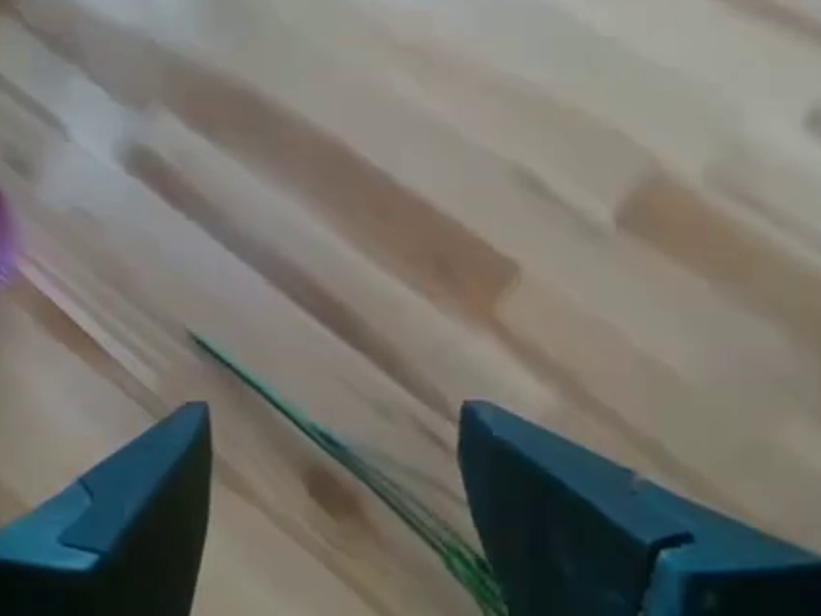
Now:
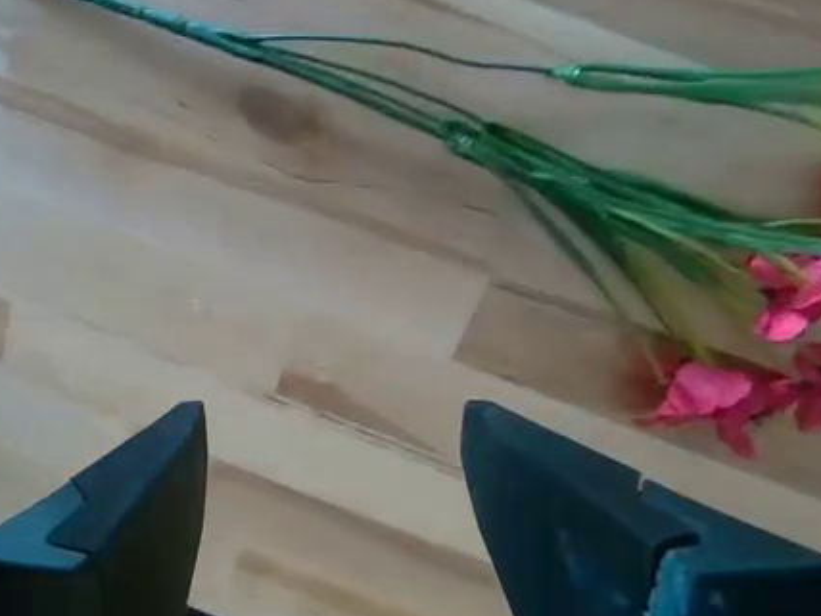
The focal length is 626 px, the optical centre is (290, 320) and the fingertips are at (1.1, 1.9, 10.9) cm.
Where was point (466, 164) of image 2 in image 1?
[454, 581]
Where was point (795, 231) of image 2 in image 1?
out of view
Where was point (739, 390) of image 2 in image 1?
out of view
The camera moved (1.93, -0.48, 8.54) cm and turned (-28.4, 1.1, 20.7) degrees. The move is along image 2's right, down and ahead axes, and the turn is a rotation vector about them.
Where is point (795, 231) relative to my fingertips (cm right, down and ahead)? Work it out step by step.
Match in image 1: out of view, so can't triangulate
Estimated depth ≈ 21.9 cm
Right of the camera ≈ 17.9 cm
Down from the camera ≈ -3.2 cm
Offset = (right, down, depth) - fingertips = (17.9, -3.2, 21.9) - (1.1, 1.9, 10.9) = (16.8, -5.1, 11.0) cm
Would closing now pinch that exact spot? no
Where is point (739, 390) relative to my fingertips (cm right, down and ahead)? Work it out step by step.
Match in image 1: out of view, so can't triangulate
Estimated depth ≈ 22.4 cm
Right of the camera ≈ 16.3 cm
Down from the camera ≈ 2.5 cm
Offset = (right, down, depth) - fingertips = (16.3, 2.5, 22.4) - (1.1, 1.9, 10.9) = (15.2, 0.6, 11.5) cm
Would closing now pinch that exact spot? no
